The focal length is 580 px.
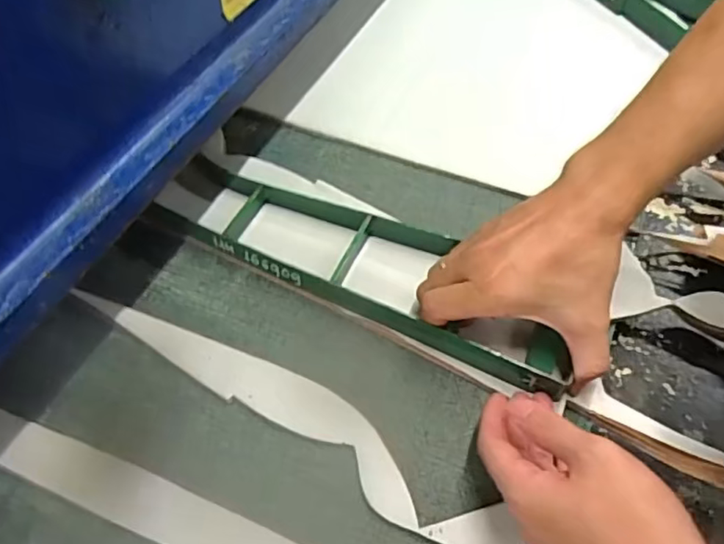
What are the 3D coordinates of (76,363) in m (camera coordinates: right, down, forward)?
(-0.207, 0.066, 0.420)

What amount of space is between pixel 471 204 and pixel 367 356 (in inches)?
7.22

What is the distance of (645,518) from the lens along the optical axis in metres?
0.279

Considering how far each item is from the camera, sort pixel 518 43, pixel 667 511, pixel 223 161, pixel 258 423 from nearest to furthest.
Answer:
pixel 667 511 < pixel 258 423 < pixel 223 161 < pixel 518 43

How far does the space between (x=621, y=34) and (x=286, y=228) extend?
496 millimetres

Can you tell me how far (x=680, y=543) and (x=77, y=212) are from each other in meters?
0.368

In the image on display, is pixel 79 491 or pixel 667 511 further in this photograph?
pixel 79 491

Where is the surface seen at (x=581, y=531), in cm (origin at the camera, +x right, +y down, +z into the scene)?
(11.0, 13.0, 28.8)

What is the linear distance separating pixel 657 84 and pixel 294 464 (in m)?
0.341

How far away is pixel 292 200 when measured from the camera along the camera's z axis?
0.489 m

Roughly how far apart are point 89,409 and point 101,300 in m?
0.086

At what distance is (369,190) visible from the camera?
0.528 m

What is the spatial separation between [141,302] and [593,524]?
34.8 centimetres

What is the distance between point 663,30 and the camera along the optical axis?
66.8 cm

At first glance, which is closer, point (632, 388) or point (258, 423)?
point (258, 423)

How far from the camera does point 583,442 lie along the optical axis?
317 millimetres

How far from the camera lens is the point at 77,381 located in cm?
41.3

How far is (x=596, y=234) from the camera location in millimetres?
366

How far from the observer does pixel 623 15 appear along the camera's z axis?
0.695m

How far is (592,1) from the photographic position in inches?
28.19

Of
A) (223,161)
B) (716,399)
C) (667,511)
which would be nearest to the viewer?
(667,511)

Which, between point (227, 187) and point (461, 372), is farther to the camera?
point (227, 187)

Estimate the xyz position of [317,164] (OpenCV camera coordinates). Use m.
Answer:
(-0.042, -0.101, 0.542)
